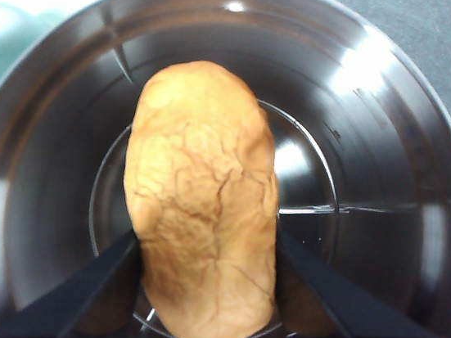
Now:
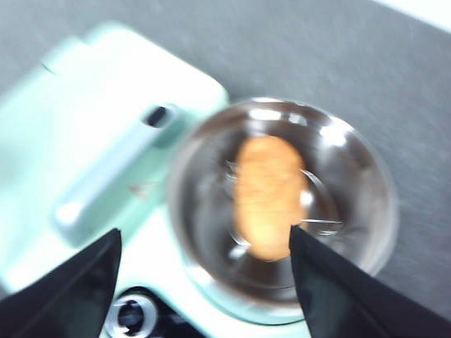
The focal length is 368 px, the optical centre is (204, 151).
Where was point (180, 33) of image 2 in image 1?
out of view
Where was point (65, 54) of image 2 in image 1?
out of view
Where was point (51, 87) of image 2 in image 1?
out of view
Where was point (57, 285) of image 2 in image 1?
on the gripper
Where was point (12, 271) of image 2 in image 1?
out of view
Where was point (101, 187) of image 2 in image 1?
out of view
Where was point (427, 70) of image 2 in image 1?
out of view
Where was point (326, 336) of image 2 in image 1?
on the gripper
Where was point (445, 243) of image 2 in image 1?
out of view
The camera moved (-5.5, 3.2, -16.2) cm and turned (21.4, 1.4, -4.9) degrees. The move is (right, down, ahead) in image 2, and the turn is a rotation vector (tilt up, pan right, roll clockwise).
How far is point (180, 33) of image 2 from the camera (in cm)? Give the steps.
Same point in image 1: out of view, so can't triangulate
Estimated depth ≈ 52.3 cm
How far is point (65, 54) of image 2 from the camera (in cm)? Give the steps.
Same point in image 1: out of view, so can't triangulate
Estimated depth ≈ 39.0 cm
